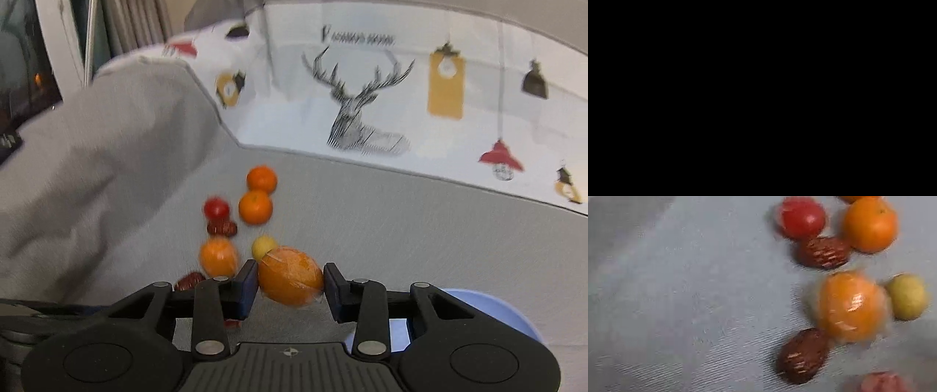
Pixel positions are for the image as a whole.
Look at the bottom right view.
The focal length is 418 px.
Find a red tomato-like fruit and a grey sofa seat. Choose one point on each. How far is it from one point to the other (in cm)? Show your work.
Red tomato-like fruit: at (801, 217), depth ≈ 25.4 cm
Grey sofa seat: at (672, 290), depth ≈ 23.4 cm
Gap across the image ≈ 8.9 cm
Depth gap = 25.4 - 23.4 = 2.0 cm
Total distance = √(gap across the image² + depth gap²) = √(8.9² + 2.0²) = 9.1 cm
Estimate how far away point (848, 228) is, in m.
0.264
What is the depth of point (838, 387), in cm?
21.6
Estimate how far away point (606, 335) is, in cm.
20.8
